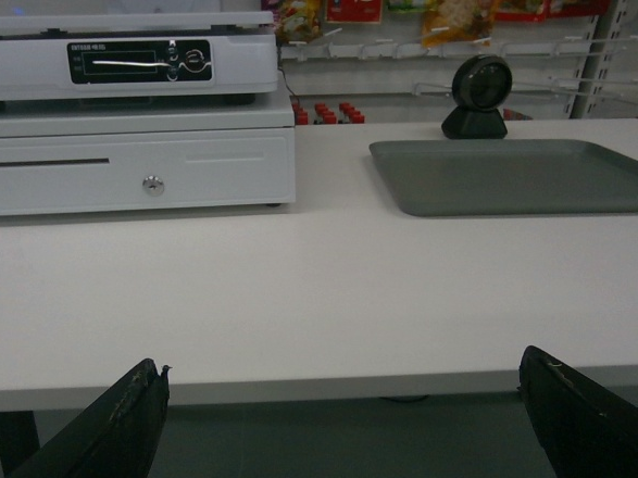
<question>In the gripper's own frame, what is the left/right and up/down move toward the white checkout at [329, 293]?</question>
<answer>Right 19mm; down 135mm</answer>
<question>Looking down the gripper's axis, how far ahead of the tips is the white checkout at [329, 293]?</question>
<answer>About 231mm</answer>
